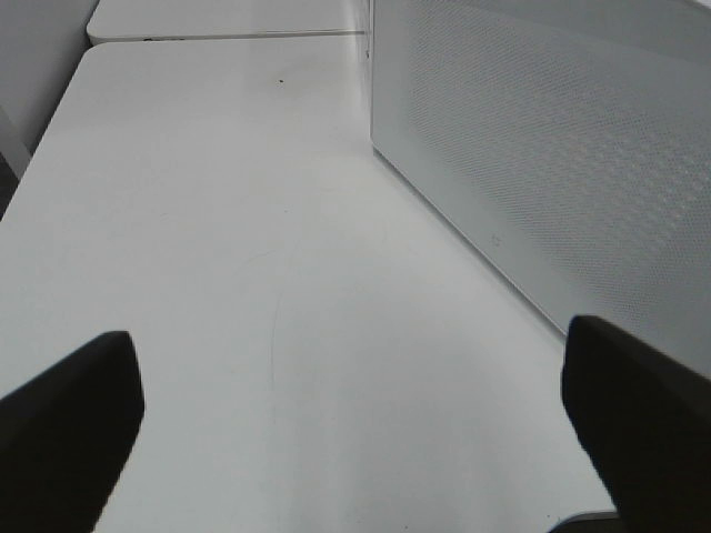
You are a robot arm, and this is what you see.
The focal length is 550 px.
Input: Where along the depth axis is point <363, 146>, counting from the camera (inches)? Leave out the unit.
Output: 22.5
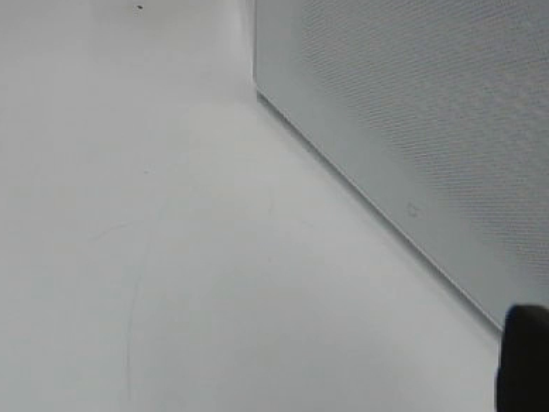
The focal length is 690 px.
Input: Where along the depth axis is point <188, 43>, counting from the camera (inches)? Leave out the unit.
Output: 24.1
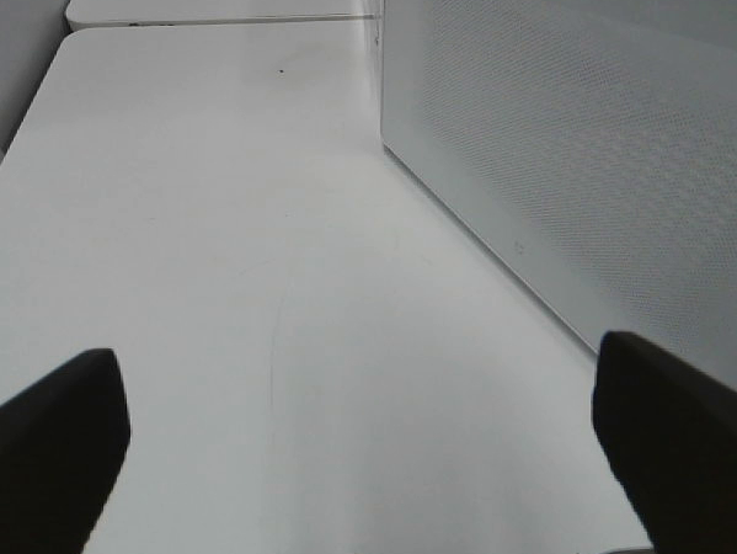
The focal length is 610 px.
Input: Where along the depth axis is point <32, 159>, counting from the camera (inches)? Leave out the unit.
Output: 21.9
